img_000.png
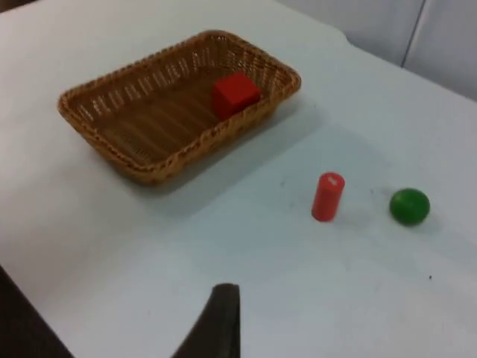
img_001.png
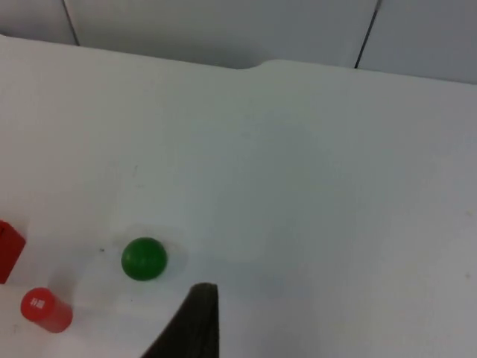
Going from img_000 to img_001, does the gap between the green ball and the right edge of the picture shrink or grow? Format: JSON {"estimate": "grow"}
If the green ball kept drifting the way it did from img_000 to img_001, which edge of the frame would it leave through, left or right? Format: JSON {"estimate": "left"}
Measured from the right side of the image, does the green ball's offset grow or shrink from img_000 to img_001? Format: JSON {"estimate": "grow"}
